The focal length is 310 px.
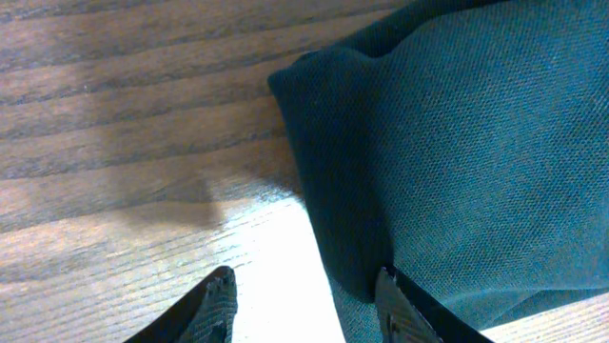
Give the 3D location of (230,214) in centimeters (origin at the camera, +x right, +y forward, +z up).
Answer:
(-2.8, 11.4, -1.6)

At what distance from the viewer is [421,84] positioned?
9.0 centimetres

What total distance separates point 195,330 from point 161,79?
0.246 ft

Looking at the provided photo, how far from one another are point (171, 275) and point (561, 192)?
5.47 inches

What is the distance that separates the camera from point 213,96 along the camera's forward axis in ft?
0.335

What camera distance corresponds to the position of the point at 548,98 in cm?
9.4

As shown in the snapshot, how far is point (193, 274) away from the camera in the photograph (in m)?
0.118

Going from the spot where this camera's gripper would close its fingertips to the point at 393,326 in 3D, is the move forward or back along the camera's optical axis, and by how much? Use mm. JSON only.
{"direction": "back", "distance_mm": 18}

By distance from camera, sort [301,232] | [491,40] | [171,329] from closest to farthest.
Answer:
[171,329], [491,40], [301,232]

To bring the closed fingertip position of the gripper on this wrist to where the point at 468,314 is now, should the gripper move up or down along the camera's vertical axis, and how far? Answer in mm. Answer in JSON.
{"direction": "down", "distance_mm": 20}

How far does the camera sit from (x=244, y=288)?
12.3 centimetres

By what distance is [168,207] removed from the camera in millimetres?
110

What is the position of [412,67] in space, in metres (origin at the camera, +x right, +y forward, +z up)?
(0.031, 0.090, 0.031)

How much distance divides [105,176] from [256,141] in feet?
0.171

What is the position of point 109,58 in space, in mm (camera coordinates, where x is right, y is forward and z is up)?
(-61, 94, 35)

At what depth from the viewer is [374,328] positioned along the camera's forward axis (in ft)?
0.339

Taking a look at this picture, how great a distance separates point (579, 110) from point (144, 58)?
137 mm

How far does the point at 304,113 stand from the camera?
9.5 centimetres

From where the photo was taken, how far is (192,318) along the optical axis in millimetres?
63

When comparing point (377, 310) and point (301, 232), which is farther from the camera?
point (301, 232)

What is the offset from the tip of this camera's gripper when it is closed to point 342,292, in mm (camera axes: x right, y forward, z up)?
(12, 6, -6)

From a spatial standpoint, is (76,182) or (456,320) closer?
(456,320)

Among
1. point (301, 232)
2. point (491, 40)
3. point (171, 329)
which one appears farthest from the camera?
point (301, 232)

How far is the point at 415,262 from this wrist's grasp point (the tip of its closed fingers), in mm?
36

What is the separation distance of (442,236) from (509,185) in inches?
1.08

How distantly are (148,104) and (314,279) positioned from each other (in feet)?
0.295

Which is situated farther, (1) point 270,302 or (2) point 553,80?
(1) point 270,302
